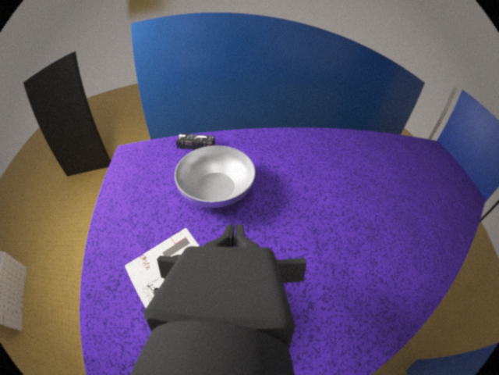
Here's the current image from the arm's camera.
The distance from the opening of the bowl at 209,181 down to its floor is 3.9 cm.
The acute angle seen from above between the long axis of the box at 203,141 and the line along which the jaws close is 5°.
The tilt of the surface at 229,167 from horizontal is 34°.
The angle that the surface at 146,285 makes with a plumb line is 90°.
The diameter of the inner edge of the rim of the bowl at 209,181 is 12.5 cm.
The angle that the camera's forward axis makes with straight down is 42°.
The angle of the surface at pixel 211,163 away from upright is 52°.
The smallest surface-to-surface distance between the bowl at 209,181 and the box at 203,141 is 4.3 cm.
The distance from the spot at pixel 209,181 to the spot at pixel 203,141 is 10.4 cm.
